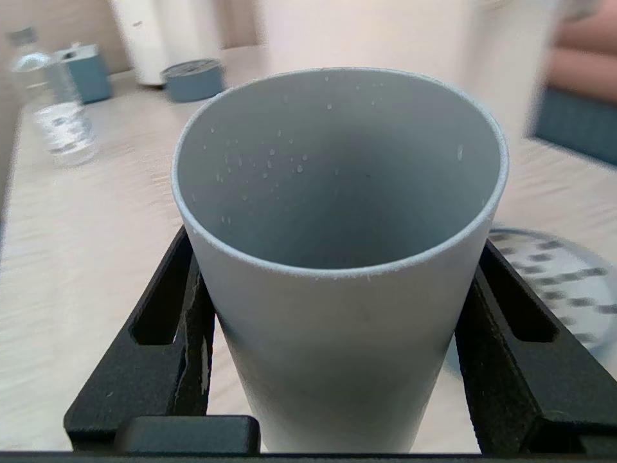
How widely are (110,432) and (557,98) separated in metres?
1.359

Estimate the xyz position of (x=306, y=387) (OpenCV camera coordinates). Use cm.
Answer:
(-0.1, 3.3, 8.8)

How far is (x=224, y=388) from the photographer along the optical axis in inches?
11.31

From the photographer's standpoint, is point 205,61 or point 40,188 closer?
point 40,188

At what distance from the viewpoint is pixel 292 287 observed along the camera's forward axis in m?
0.066

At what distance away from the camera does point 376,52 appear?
24.8 cm

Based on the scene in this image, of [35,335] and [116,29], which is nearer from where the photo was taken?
[35,335]

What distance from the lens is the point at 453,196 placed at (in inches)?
4.21

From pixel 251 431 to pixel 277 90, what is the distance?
8.6 cm

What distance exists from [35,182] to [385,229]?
24.04 inches

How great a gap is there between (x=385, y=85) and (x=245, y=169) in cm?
4.4

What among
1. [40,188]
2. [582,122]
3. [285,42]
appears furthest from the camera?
[582,122]

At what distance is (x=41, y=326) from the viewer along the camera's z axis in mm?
348

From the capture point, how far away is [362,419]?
0.320 feet

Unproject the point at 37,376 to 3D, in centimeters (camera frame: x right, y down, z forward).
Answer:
(-20.7, 11.0, 30.5)

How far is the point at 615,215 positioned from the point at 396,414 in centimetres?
43.3

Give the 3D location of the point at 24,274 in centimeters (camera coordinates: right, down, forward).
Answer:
(-29.0, 4.4, 41.0)

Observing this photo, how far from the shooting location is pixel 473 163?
0.310 feet

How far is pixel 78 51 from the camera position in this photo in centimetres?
85.5

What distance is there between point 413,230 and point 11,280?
43.3cm

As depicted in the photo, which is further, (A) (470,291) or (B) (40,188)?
(B) (40,188)

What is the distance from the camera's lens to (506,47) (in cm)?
26.5

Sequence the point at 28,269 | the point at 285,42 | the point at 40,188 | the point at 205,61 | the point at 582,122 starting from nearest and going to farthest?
the point at 285,42 < the point at 28,269 < the point at 40,188 < the point at 205,61 < the point at 582,122
